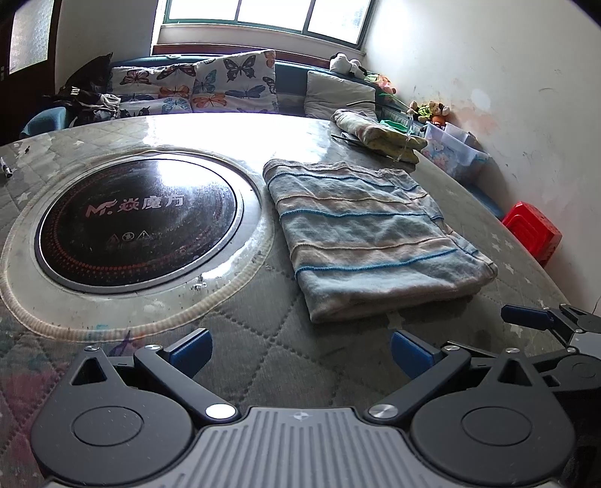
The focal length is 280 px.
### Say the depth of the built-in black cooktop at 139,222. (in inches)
9.5 in.

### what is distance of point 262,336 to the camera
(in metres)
Maybe 0.185 m.

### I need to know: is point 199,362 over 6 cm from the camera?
Yes.

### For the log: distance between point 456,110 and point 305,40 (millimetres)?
My estimate is 1601 mm.

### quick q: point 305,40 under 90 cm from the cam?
No.

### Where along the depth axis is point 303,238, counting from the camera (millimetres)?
Around 232 mm.

